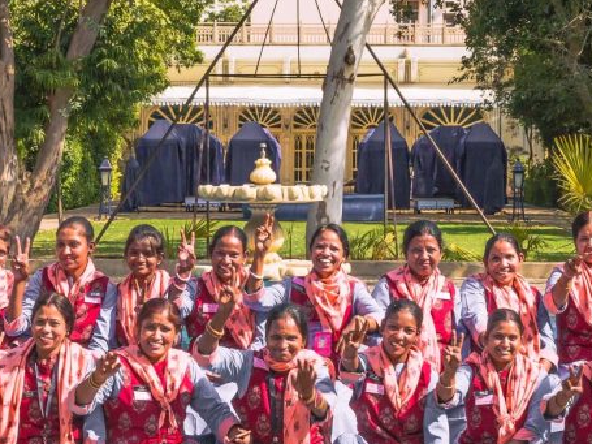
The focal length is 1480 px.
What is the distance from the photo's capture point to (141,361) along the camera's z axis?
7.07m

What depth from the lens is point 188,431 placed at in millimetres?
7348

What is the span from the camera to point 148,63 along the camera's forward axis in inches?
940

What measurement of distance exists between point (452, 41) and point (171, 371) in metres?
40.1

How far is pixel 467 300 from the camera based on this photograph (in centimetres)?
831

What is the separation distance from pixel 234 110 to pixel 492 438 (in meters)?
33.6

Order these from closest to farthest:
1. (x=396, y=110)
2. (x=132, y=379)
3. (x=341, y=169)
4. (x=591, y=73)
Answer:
(x=132, y=379)
(x=341, y=169)
(x=591, y=73)
(x=396, y=110)

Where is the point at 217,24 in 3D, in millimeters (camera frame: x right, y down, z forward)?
(-2105, -5323, 39780)

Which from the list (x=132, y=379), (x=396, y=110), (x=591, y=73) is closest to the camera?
(x=132, y=379)

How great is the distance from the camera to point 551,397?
276 inches

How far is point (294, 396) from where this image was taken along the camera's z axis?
695 cm

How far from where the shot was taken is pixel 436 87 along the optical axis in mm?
42430

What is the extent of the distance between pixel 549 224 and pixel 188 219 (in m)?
7.70

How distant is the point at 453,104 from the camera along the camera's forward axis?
37378mm

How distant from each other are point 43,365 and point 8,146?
13.8m

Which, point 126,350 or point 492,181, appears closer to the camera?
point 126,350

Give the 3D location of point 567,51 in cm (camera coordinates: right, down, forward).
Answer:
(477, -299, 2610)

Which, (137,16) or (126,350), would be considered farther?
(137,16)

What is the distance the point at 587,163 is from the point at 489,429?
37.6 ft

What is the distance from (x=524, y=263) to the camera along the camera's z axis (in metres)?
19.0

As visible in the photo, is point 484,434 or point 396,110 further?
point 396,110

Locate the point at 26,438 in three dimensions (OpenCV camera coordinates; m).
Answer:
(-1.30, 1.04, 7.05)

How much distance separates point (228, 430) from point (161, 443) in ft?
1.07
